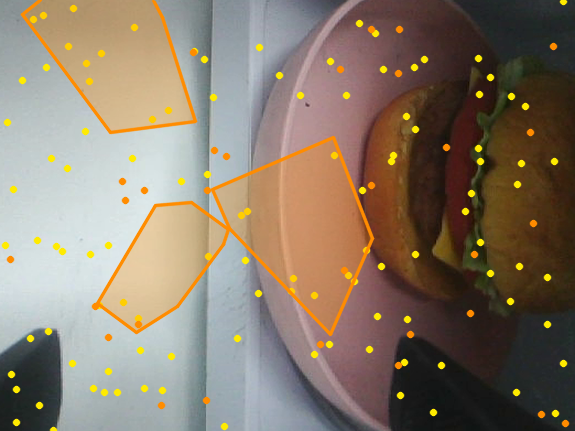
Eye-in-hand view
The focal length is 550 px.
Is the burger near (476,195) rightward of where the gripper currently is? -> Yep
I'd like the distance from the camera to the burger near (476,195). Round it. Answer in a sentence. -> From the lens, the burger near (476,195) is about 9 inches away.
